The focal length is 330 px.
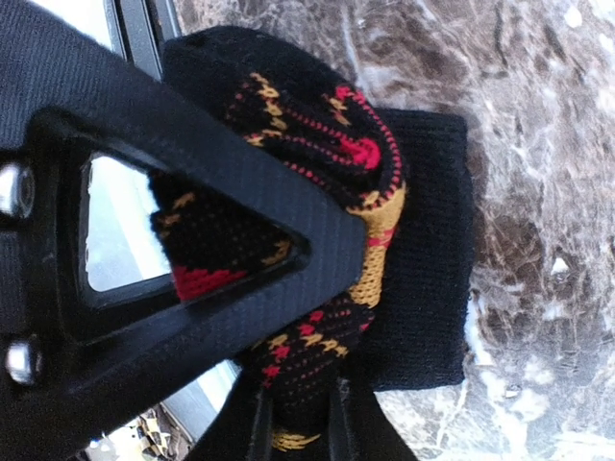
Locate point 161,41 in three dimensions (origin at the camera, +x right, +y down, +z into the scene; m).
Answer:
(-0.052, -0.072, 0.104)

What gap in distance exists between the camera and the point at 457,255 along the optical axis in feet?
0.21

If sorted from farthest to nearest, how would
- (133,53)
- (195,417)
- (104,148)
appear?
(195,417) → (133,53) → (104,148)

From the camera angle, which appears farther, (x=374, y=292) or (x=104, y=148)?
(x=374, y=292)

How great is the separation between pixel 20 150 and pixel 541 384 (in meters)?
0.11

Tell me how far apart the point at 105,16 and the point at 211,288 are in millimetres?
156

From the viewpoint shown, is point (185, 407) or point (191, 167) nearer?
point (191, 167)

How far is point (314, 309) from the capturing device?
63 millimetres

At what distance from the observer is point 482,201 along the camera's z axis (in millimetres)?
60

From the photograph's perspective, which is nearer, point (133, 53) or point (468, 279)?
point (468, 279)

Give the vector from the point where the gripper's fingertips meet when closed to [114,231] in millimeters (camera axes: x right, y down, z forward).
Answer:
(-137, -30, 138)

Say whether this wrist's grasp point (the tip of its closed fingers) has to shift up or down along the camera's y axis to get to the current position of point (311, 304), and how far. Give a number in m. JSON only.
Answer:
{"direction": "up", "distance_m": 0.017}

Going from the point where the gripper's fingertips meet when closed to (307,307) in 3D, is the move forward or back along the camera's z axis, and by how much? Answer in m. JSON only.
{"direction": "back", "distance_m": 0.023}

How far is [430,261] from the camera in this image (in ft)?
0.22

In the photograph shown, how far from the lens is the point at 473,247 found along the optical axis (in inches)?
2.55

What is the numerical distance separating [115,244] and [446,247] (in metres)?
0.24

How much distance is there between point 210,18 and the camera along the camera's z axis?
0.08 m

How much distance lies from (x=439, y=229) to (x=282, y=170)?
0.04 m

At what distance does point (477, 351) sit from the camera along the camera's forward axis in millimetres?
74

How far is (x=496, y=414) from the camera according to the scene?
0.08m

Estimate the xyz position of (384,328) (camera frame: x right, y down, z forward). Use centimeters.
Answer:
(2.1, 2.4, 7.6)

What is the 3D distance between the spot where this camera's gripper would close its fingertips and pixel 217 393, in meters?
0.17

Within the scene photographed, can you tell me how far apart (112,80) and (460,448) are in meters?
0.14

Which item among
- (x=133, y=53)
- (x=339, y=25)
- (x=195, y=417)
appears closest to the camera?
(x=339, y=25)

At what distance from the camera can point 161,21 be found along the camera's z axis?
0.323 feet

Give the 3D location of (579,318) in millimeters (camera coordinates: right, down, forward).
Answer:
(62, 19, 52)

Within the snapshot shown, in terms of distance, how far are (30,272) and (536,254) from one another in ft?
0.28
